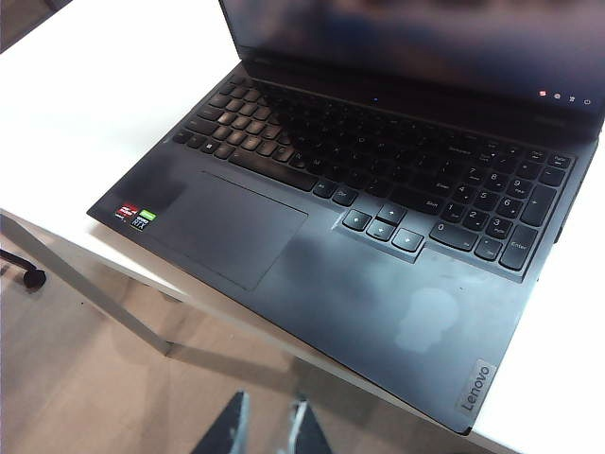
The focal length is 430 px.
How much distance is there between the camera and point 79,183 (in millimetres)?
453

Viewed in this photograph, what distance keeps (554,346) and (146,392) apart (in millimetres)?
1094

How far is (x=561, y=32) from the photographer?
0.28 m

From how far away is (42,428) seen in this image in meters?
1.12

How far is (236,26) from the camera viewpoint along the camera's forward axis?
1.476 feet

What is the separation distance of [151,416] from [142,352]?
185mm

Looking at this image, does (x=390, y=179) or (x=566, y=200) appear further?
(x=390, y=179)

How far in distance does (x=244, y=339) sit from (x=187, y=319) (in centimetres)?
19.3

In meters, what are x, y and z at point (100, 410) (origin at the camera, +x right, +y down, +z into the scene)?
(-0.536, 0.477, 1.118)

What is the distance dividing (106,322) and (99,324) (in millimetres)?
20

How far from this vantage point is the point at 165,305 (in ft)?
4.17

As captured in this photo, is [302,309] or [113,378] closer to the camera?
[302,309]

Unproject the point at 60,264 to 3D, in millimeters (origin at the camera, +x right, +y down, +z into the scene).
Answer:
(-469, 74, 821)

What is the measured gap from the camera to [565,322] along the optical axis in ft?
0.86

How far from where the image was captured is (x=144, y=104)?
20.42 inches

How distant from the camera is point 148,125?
19.29 inches

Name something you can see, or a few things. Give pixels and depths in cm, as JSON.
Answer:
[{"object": "laptop", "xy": [359, 284], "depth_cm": 29.1}, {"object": "keypad", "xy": [500, 202], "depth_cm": 30.3}, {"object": "green sticker", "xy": [142, 218], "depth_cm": 37.6}]

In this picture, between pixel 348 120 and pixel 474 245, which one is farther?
pixel 348 120
